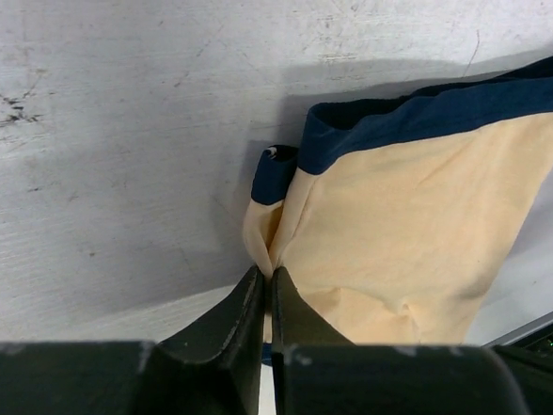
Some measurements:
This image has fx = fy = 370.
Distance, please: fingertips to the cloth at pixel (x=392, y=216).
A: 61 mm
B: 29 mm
A

